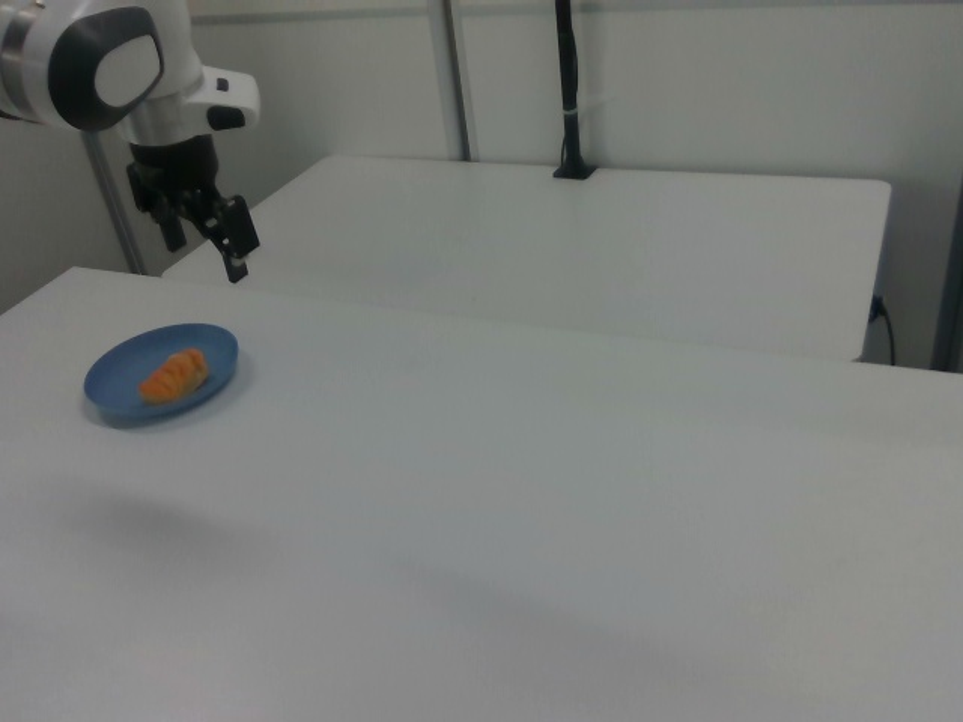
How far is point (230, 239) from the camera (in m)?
0.90
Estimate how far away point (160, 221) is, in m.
0.96
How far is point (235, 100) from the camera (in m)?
0.83
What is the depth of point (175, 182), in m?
0.86
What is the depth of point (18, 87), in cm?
69.4
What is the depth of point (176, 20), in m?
0.77
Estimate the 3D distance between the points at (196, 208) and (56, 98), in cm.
22.0
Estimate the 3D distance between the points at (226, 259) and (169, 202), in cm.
7.8
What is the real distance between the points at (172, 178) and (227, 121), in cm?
8.0
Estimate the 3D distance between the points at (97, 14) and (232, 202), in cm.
22.1
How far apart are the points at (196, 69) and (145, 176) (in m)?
0.12
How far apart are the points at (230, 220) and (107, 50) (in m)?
0.22
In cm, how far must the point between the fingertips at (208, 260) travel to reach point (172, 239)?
4.6
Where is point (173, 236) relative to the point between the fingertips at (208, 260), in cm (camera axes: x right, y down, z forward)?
-3.8, -2.6, 0.4
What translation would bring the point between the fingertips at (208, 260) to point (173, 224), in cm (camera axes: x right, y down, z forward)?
-3.6, -3.8, -0.3
